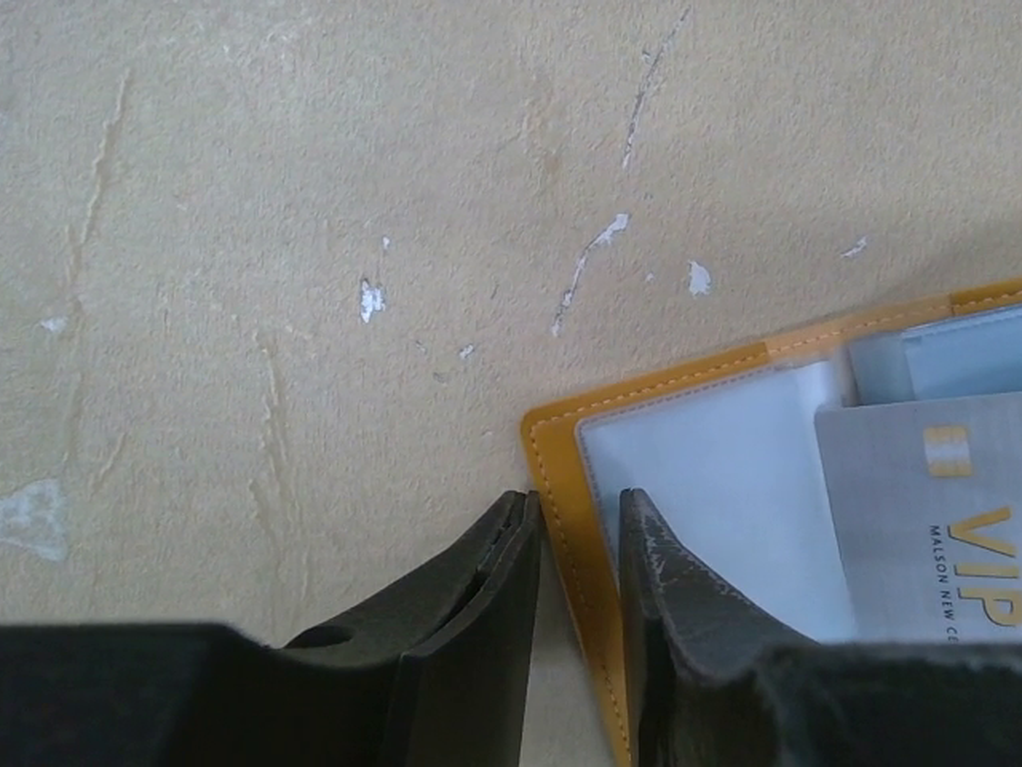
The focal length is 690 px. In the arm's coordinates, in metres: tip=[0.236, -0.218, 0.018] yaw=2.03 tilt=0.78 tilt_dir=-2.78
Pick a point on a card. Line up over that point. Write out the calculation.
Card: pixel (968, 480)
Going straight down, the gripper lands at: (577, 502)
Offset right in the image ≈ 0.078 m
Offset up in the image ≈ 0.008 m
Image right, in the arm's axes = (cos(yaw), sin(yaw)) = (cos(2.03), sin(2.03)) = (-0.443, 0.896)
Image up, in the arm's axes = (-sin(yaw), cos(yaw)) = (-0.896, -0.443)
Move = offset right × image right + offset up × image up = 0.078 × (-0.443, 0.896) + 0.008 × (-0.896, -0.443) = (-0.042, 0.066) m
Target = tip + move = (0.236, -0.218) + (-0.042, 0.066) = (0.194, -0.152) m
Length of the move = √((-0.042)² + 0.066²) = 0.078 m
Already lined up (within 0.02 m)? 0.078 ≥ 0.02, so no
